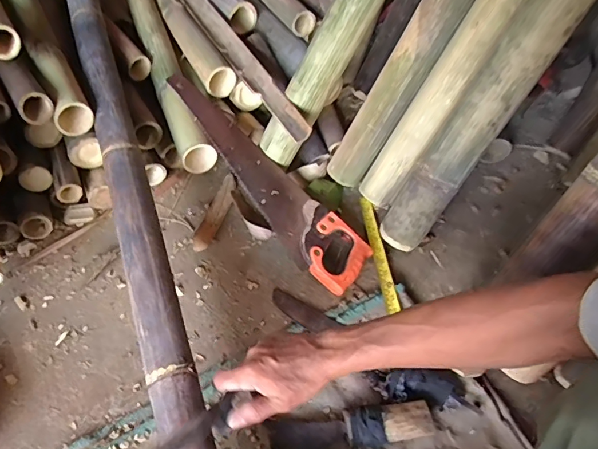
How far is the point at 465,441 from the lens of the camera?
619 mm

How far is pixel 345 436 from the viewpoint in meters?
0.594

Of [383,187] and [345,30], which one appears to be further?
[383,187]

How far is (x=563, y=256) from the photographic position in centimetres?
57.5

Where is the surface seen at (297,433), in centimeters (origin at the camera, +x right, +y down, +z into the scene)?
(-0.3, 28.4, 59.6)

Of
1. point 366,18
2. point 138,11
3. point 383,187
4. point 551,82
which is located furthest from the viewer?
point 551,82

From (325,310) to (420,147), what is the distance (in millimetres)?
306

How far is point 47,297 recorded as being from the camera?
690 mm

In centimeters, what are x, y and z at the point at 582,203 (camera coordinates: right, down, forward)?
(31.6, -2.2, 55.7)

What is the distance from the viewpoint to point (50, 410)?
0.581 meters

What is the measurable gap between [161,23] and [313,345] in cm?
83.9

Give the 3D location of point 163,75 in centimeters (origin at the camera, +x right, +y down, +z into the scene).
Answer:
(-26.8, -29.2, 88.4)

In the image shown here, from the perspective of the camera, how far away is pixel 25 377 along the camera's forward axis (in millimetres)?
604

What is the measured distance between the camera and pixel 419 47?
2.419 feet

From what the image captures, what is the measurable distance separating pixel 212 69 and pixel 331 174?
0.989 feet

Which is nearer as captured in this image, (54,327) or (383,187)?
(54,327)

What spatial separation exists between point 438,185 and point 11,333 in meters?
0.696

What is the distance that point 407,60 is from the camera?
0.745 m

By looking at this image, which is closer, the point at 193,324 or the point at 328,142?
the point at 193,324

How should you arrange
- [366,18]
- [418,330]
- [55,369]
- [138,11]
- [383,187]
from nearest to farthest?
[418,330] < [55,369] < [366,18] < [383,187] < [138,11]

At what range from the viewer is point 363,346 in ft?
1.614

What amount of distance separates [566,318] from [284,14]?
81.6 centimetres

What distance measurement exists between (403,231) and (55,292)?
58.8cm
